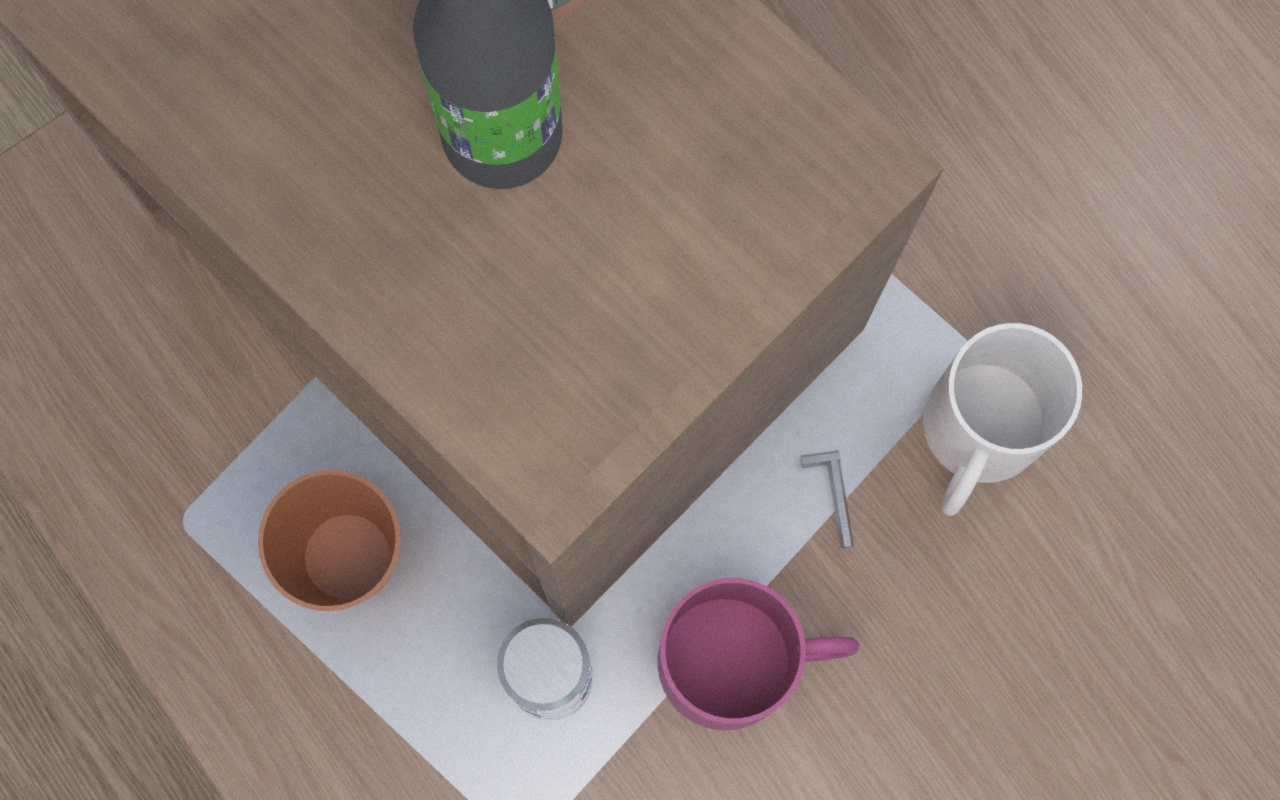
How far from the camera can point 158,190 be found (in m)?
1.198

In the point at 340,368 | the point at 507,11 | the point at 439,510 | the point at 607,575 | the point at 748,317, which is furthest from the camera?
the point at 439,510

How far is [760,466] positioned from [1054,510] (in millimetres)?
191

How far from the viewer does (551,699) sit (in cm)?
119.4

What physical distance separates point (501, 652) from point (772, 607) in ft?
0.592

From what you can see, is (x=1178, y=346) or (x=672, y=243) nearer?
(x=672, y=243)

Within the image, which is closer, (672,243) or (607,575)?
(672,243)

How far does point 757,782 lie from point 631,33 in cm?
51.1

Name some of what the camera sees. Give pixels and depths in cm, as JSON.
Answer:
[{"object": "hex key", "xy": [836, 490], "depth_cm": 134.7}, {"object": "cup", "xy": [329, 540], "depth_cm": 134.2}]

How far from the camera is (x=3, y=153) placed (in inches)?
54.93

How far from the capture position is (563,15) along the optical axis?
1041mm

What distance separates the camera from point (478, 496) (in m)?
1.166

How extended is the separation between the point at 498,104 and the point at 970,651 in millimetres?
584

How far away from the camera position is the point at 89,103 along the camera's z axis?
3.390 ft

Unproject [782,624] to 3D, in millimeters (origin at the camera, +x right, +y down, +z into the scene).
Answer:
(88, 139, 1298)

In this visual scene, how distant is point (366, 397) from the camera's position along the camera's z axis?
46.30 inches

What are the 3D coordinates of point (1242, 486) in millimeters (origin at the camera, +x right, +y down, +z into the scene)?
(389, 56, 1358)

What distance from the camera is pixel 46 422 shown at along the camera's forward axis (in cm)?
136.0
